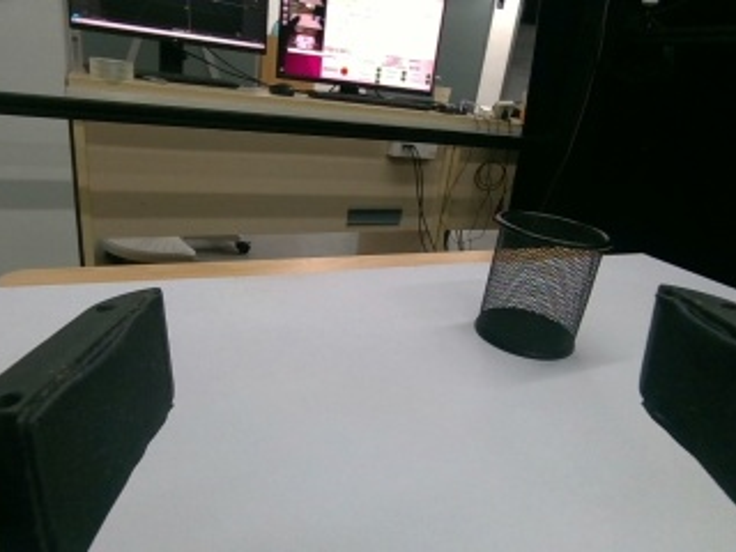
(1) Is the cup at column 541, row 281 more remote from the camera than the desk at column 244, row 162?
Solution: No
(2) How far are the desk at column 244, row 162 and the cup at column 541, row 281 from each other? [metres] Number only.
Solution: 1.244
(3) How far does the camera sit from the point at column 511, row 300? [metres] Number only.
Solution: 0.392
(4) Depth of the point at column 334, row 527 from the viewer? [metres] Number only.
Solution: 0.221
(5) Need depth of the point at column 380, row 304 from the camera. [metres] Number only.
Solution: 0.458
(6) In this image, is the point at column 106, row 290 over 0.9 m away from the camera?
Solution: No
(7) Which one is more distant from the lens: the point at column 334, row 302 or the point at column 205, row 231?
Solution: point at column 205, row 231
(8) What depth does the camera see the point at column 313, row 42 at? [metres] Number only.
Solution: 1.742
